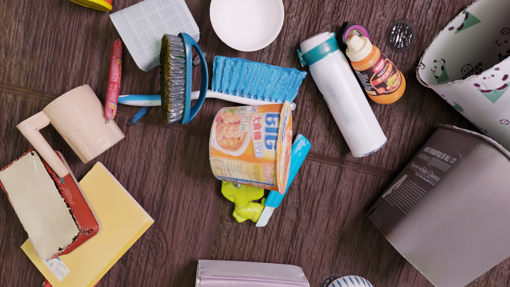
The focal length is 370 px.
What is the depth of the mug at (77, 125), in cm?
59.0
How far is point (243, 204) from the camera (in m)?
0.65
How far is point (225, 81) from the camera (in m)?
0.59
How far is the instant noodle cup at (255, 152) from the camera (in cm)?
59.7
